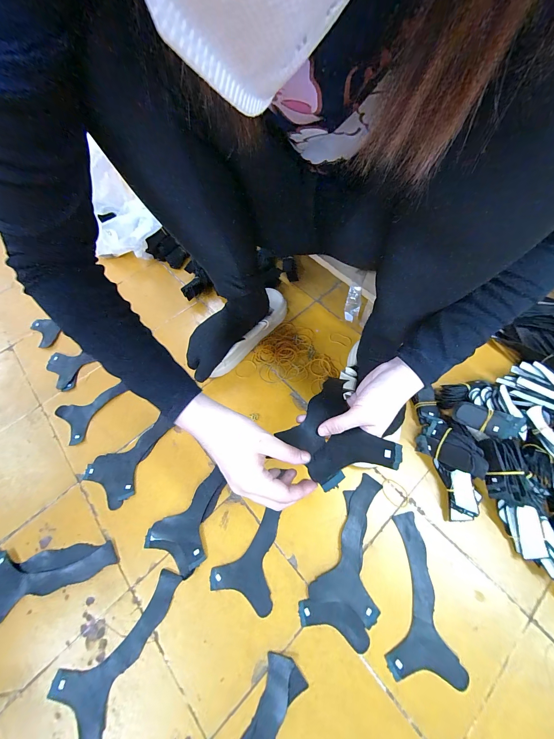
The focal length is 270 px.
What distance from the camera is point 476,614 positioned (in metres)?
0.37

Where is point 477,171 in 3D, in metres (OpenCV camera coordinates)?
(0.185, -0.183, 0.250)

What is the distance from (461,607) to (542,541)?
147 mm

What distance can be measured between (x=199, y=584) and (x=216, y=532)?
0.07 metres

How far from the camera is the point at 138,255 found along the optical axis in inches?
26.96

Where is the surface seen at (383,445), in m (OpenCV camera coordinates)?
(0.114, 0.082, 0.291)

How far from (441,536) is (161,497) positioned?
0.45 meters

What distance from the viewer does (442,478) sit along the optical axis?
45.0 cm

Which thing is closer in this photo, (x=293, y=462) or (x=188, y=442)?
(x=293, y=462)

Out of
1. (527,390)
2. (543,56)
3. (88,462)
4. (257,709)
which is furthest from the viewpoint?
(88,462)

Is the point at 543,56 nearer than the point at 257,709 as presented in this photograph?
Yes

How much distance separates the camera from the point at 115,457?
0.49 metres

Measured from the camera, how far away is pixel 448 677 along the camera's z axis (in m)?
0.34

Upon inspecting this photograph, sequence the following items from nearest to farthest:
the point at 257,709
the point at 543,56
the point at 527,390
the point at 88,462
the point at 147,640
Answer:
the point at 543,56 < the point at 257,709 < the point at 147,640 < the point at 527,390 < the point at 88,462

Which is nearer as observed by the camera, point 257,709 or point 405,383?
point 405,383

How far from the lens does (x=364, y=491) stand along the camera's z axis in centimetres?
44.9

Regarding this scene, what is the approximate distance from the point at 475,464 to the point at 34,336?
910 millimetres

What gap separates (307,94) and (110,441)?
563mm

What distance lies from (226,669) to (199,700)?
0.142ft

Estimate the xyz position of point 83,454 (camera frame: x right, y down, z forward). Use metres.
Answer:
(-0.354, 0.154, 0.497)

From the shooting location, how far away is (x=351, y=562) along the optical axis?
1.319 ft

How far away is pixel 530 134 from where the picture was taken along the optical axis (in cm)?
21.0

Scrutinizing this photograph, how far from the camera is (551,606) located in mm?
370
